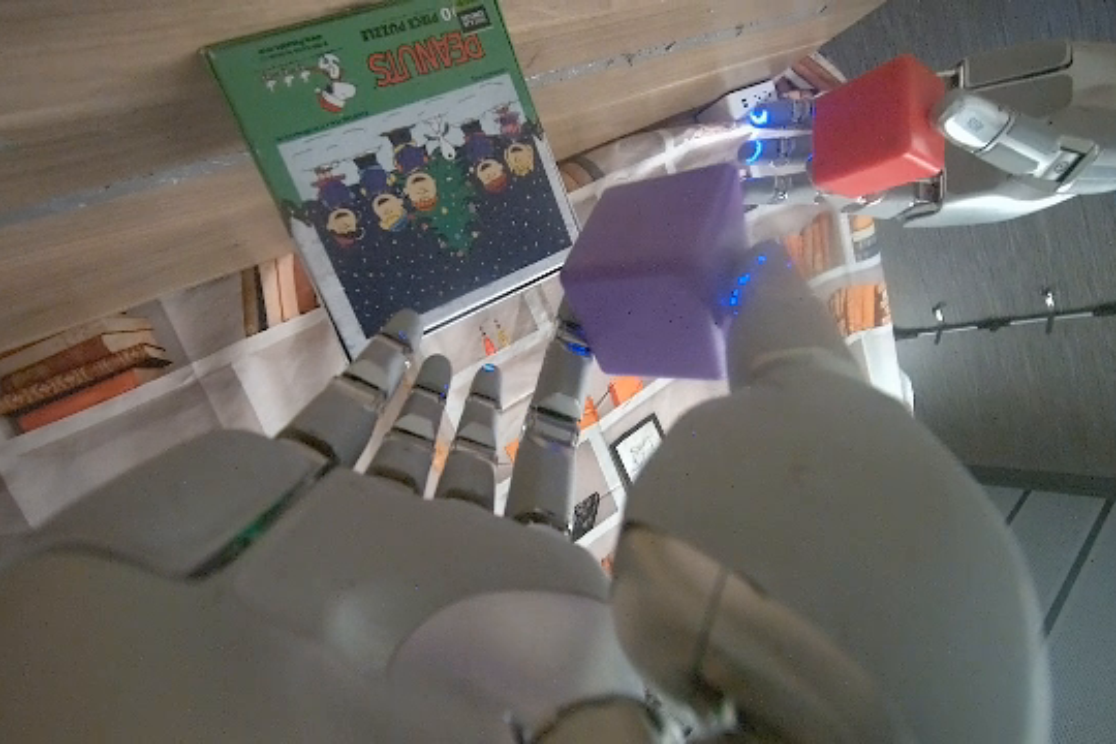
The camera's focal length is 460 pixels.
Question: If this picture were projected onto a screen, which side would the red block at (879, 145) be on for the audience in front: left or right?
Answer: right

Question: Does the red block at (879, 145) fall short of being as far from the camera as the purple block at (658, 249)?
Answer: no

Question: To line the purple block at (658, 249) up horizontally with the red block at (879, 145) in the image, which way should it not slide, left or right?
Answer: left

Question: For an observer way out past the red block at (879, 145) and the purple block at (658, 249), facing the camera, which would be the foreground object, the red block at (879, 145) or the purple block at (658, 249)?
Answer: the red block

